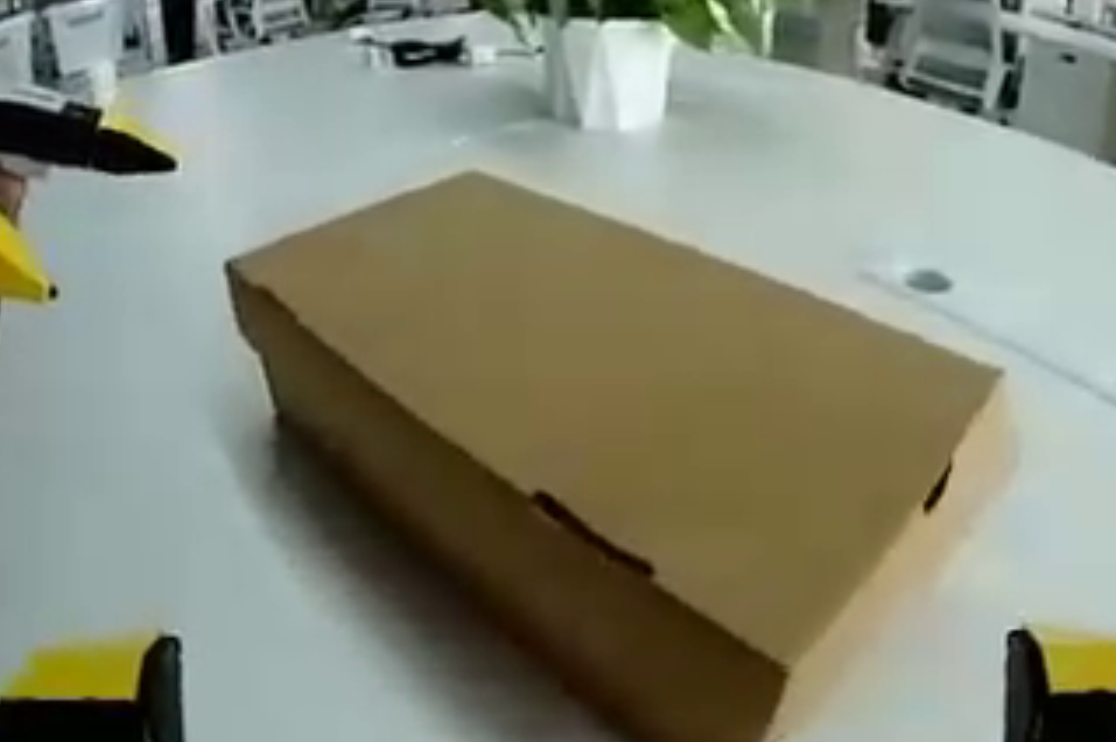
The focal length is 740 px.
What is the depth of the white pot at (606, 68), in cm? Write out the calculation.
Physical span: about 13.5 cm
Edges: (547, 75), (666, 75)
Span in pixels = 666 - 547 = 119 px
Distance = focal length * physical span / span in pixels = 740 * 13.5 / 119 = 83.9 cm
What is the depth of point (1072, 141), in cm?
254.6
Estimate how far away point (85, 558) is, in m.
0.267
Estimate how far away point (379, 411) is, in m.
0.244
